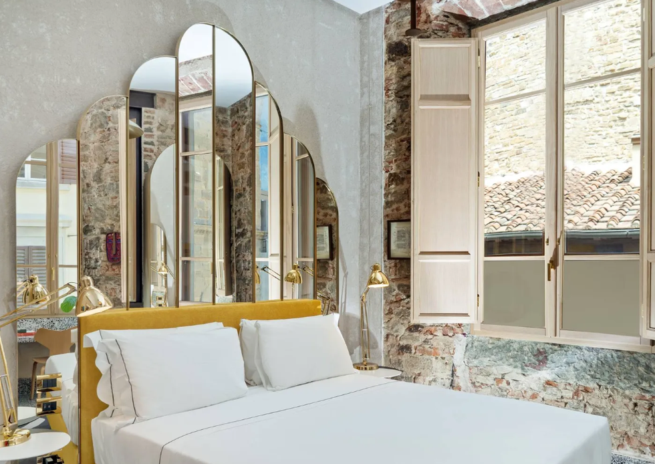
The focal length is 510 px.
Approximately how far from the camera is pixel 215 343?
266 cm

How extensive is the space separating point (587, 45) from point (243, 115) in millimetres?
2397

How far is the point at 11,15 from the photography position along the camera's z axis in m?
2.43

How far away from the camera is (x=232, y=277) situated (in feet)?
10.8

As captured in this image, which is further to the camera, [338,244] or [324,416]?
[338,244]

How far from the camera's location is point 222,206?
3.24 metres

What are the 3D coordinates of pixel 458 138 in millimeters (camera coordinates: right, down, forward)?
(997, -713, 3881)

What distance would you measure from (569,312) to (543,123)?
1364mm

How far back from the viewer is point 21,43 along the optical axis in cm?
247

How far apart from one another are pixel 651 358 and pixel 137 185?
128 inches

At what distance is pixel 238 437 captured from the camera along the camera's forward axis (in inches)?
79.0

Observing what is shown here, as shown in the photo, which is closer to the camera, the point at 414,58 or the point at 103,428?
the point at 103,428

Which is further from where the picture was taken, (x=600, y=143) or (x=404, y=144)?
(x=404, y=144)

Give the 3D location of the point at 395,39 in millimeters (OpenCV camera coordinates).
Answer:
(562, -1593, 4238)

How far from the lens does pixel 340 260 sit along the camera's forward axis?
416cm

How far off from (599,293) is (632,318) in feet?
0.80

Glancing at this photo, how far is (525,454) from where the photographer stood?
1.85m

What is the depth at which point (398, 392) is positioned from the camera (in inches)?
109

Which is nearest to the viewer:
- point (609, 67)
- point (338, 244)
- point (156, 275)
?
point (156, 275)

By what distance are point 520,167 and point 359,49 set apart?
5.62 ft

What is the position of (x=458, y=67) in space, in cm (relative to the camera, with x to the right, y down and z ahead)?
(100, -125, 391)

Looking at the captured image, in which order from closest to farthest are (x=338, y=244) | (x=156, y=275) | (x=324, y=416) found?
(x=324, y=416) < (x=156, y=275) < (x=338, y=244)

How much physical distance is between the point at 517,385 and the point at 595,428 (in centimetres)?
159
